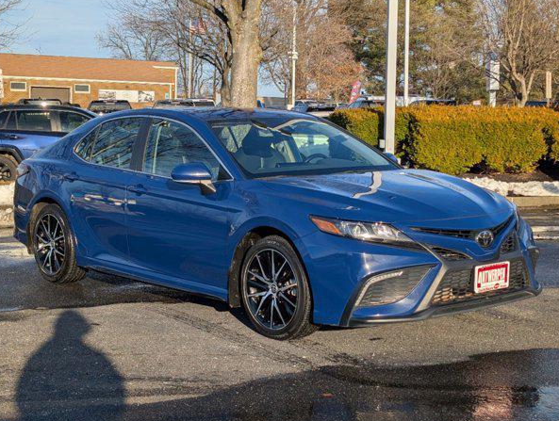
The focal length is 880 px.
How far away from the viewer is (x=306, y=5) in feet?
139

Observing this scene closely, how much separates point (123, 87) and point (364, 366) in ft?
222

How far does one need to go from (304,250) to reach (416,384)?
1140 mm

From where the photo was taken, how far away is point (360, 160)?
700cm

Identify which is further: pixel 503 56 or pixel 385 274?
pixel 503 56

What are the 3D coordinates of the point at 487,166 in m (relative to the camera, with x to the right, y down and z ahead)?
(4.30, -0.91, 18.16)

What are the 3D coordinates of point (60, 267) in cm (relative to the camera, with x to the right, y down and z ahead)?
(-194, 51, 782)

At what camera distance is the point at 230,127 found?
22.4ft

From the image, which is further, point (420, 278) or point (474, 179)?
point (474, 179)

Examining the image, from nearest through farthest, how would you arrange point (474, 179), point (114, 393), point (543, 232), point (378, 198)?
point (114, 393), point (378, 198), point (543, 232), point (474, 179)

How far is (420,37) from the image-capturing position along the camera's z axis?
188 ft

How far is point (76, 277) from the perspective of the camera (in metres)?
7.88

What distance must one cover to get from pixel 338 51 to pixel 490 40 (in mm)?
20453

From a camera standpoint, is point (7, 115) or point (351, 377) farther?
point (7, 115)

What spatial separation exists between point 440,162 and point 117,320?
1219 cm

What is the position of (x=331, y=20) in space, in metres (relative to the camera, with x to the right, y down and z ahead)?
(2.72, -10.00, 46.19)

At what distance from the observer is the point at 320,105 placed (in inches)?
1322

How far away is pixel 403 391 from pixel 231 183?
2.13m

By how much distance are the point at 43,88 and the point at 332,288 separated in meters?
65.6

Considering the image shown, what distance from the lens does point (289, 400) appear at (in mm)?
4662

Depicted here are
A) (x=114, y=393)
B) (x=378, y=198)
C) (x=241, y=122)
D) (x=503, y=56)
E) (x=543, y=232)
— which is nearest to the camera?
(x=114, y=393)

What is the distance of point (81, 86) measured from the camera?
68836mm

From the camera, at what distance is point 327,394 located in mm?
4767
